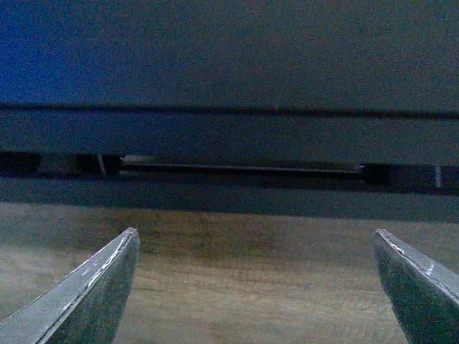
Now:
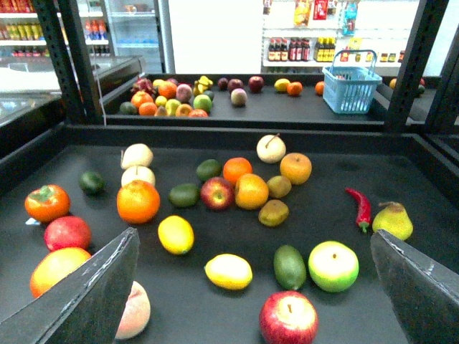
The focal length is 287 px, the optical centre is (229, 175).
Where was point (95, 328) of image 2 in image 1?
on the gripper
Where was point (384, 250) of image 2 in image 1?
on the gripper
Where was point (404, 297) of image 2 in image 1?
on the gripper
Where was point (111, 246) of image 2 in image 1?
on the gripper
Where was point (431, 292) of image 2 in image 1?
on the gripper
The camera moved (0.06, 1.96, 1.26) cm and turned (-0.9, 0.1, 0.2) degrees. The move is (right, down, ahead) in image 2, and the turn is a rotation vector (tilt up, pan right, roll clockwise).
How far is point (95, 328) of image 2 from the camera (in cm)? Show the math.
In image 1: it moves with the camera, so can't triangulate
Depth by eye ~ 7.6 cm
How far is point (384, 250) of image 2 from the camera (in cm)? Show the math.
In image 1: it moves with the camera, so can't triangulate
Depth by eye ~ 9.2 cm
